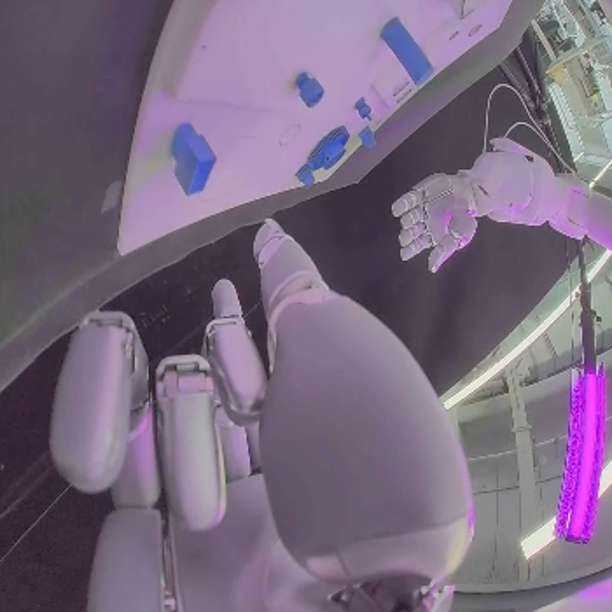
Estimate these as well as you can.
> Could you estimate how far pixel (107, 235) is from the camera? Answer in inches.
It's roughly 4.7 in from the lens.
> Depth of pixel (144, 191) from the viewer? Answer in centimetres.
I'd say 11.6 cm.
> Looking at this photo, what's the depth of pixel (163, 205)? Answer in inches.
Pixel (163, 205) sits about 5.6 in away.
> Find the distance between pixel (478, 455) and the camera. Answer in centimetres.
Depth: 204.4 cm.
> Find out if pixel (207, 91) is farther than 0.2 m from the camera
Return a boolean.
False
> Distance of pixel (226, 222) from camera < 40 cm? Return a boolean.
True
